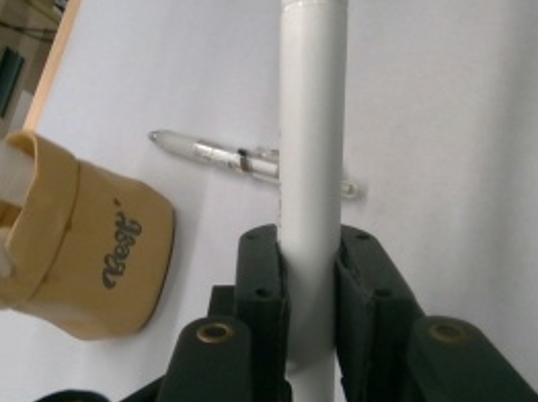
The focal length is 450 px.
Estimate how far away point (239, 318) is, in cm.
7.7
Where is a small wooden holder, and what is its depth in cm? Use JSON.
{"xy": [83, 255], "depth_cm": 18.8}
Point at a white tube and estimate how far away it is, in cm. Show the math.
Location: (311, 146)
Opposite edges: (278, 236), (339, 238)
Apparent size = √((339 - 278)² + (238 - 236)²) = 61 px
Real size ≈ 1.2 cm
Distance from the camera = focal length · real size / apparent size = 450 · 1.2 / 61 = 8.9 cm
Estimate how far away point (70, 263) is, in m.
0.185
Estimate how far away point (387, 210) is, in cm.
16.3
